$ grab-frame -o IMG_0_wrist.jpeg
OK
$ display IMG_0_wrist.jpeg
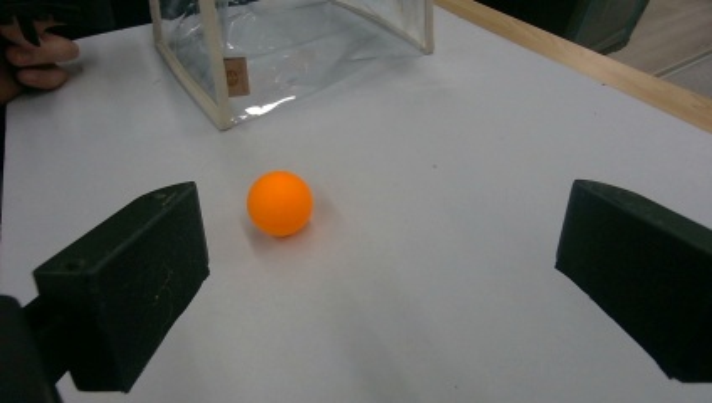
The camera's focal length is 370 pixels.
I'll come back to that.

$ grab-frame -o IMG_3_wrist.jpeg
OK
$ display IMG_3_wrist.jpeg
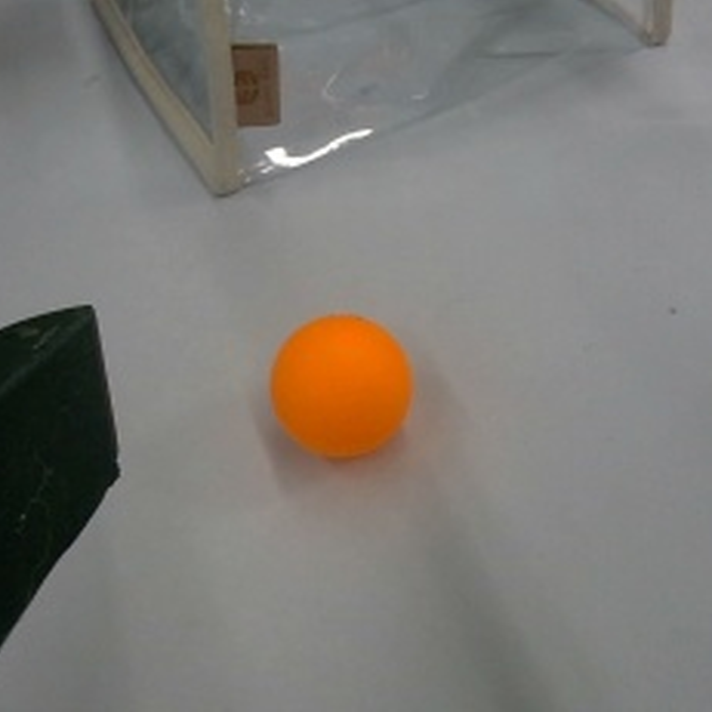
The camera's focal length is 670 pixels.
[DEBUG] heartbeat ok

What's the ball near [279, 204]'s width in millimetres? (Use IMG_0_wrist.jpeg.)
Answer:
Approximately 39 millimetres
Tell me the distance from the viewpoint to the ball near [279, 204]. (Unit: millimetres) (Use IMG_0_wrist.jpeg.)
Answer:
Approximately 212 millimetres
